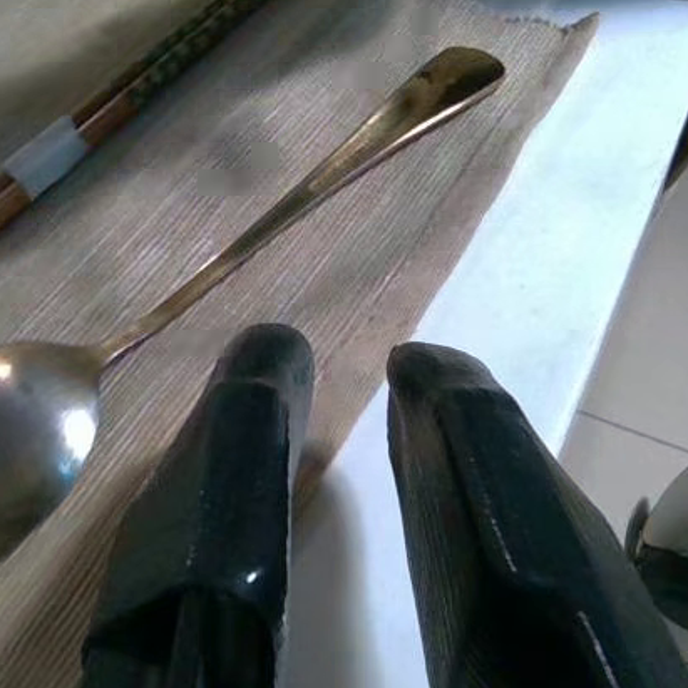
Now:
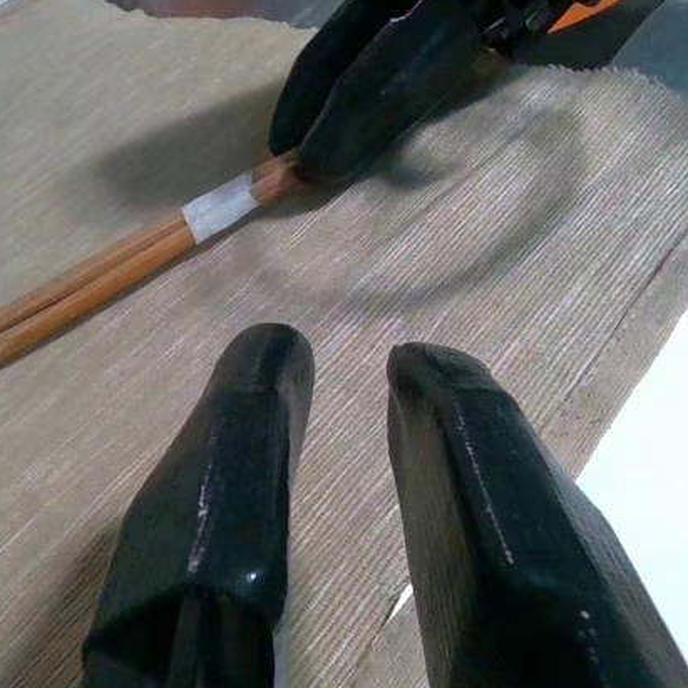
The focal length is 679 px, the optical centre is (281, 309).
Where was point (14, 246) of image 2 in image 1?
out of view
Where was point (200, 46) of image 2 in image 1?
out of view
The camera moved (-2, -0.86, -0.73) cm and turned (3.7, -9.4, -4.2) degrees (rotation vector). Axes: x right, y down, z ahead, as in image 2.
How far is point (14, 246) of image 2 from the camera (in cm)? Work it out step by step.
Match in image 1: out of view, so can't triangulate
Depth by eye ≈ 23.5 cm
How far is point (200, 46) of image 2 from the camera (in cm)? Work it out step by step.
Match in image 1: out of view, so can't triangulate
Depth by eye ≈ 30.3 cm
